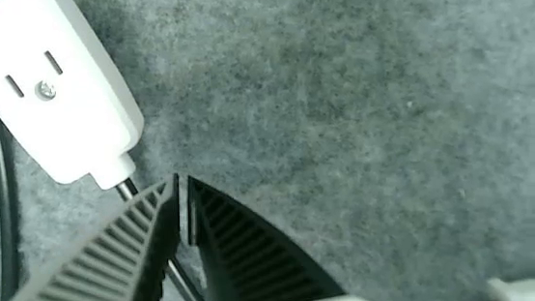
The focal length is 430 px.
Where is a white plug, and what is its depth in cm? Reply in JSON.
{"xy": [29, 50], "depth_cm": 11.0}
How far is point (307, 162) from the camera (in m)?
0.133
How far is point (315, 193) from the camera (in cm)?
13.4
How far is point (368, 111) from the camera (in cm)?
13.1
